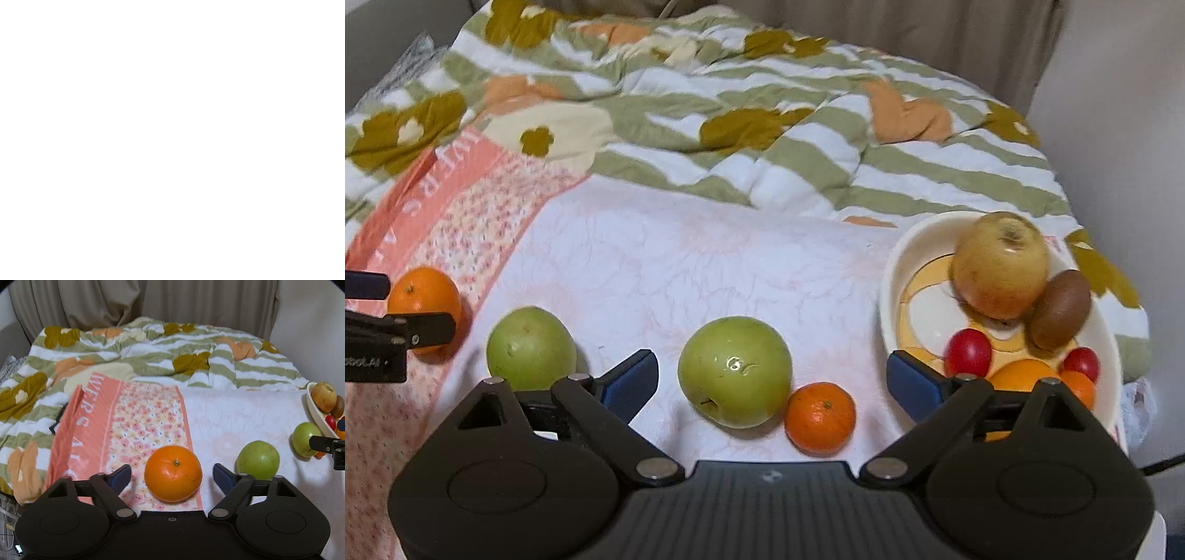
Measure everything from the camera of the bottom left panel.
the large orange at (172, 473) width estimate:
5.8 centimeters
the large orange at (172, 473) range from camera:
14.2 centimeters
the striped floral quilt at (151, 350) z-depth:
67.2 centimeters
